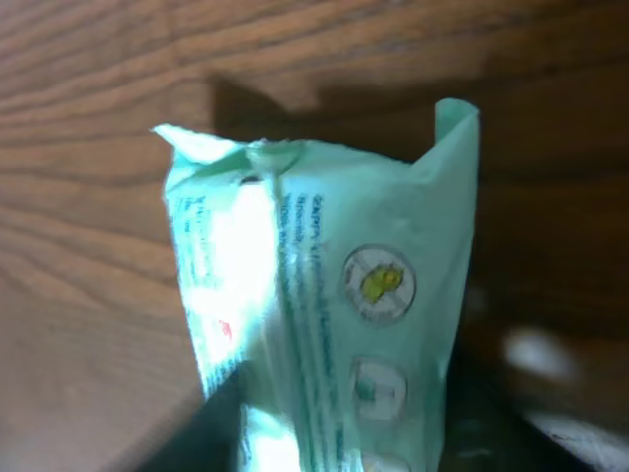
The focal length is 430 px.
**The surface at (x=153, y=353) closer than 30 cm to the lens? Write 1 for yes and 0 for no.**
1

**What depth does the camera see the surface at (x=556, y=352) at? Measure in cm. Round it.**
Its depth is about 8 cm.

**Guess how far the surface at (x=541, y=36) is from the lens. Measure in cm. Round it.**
Depth: 7 cm.

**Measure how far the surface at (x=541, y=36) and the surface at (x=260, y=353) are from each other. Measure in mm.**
Approximately 77 mm.

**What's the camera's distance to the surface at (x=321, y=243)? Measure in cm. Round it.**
Somewhere near 8 cm.

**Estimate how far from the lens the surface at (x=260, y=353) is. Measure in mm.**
I'd say 84 mm.

